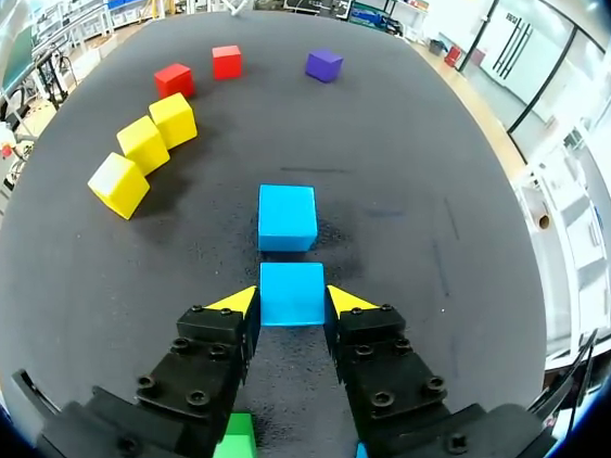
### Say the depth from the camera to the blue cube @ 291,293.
roughly 9.6 cm

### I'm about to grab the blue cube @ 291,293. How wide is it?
roughly 2.9 cm

